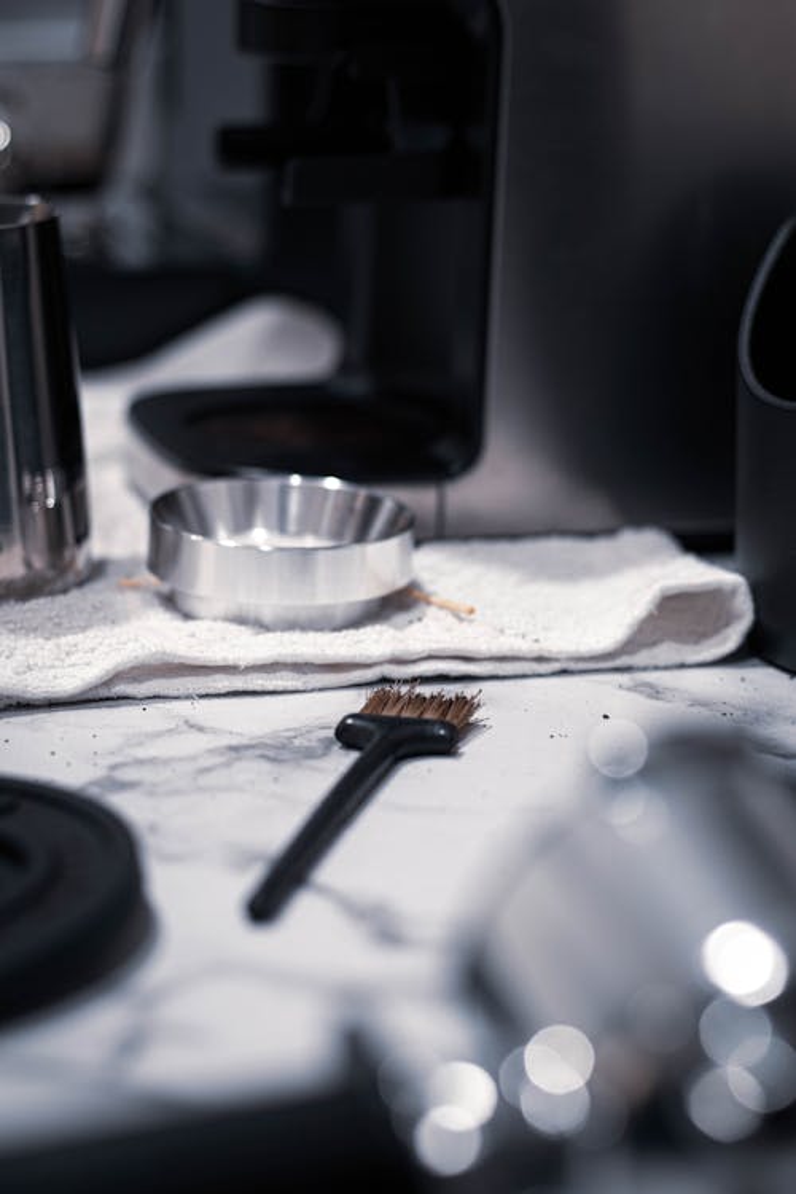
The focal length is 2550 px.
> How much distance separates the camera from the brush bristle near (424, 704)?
24.9 inches
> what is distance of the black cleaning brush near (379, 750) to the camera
24.0 inches
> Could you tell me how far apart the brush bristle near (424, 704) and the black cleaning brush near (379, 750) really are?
1.1 inches
